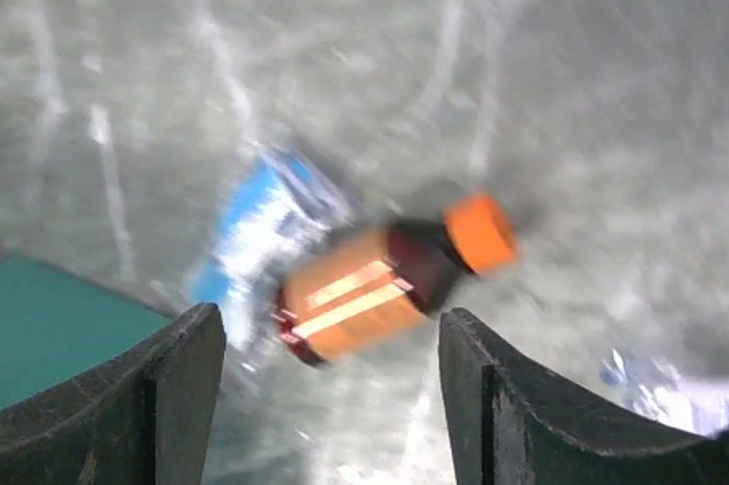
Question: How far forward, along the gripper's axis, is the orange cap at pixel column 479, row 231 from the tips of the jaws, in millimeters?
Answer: Around 70 millimeters.

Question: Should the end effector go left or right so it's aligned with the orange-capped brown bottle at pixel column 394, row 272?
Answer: Right.

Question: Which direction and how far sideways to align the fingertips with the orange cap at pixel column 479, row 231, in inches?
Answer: 1.9 inches to the right.

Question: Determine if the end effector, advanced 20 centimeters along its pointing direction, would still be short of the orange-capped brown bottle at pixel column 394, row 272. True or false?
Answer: False.

